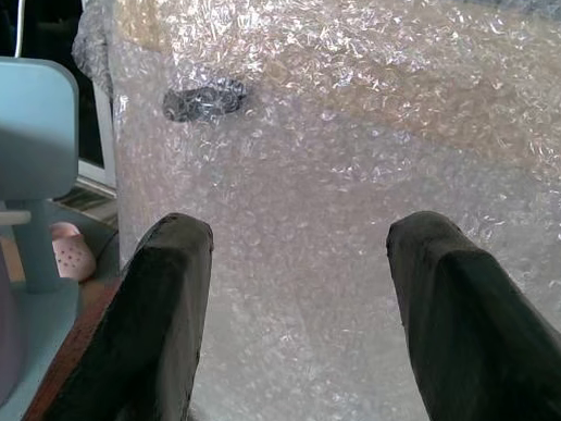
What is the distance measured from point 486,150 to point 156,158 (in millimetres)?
183

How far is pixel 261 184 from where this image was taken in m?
0.24

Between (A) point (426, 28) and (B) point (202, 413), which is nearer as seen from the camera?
(A) point (426, 28)

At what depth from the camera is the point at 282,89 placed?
213 millimetres

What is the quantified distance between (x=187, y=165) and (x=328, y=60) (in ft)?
0.35

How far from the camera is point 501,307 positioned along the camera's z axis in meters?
0.07

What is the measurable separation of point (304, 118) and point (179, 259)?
15.3 centimetres

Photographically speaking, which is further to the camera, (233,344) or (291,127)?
(233,344)

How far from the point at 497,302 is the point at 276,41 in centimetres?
17.1

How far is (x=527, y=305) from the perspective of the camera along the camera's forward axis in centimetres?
6.6

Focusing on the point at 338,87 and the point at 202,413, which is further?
the point at 202,413

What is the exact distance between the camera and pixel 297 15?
0.648 feet

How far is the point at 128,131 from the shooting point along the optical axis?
276 millimetres

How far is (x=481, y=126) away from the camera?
18.1 centimetres

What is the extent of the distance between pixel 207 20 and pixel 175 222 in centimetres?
16.0

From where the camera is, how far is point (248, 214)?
0.25 m

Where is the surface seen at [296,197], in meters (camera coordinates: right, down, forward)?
(0.008, -0.007, 0.230)

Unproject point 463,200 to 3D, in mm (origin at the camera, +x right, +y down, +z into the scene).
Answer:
(80, -4, 195)

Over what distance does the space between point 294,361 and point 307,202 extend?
10.4cm

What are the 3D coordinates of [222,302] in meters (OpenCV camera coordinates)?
(-0.037, 0.058, 0.282)

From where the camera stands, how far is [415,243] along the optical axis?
0.09 meters

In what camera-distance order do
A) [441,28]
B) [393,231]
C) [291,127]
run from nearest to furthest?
[393,231] → [441,28] → [291,127]

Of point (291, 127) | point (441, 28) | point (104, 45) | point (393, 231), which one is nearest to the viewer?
point (393, 231)
